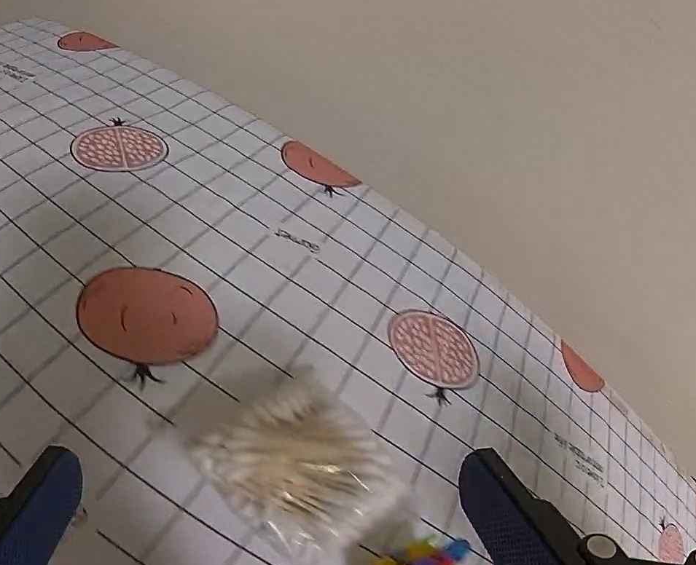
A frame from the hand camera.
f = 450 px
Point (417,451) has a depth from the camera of 23.0 centimetres.
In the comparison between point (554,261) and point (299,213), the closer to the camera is point (299,213).
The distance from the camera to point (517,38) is 31.9 centimetres.
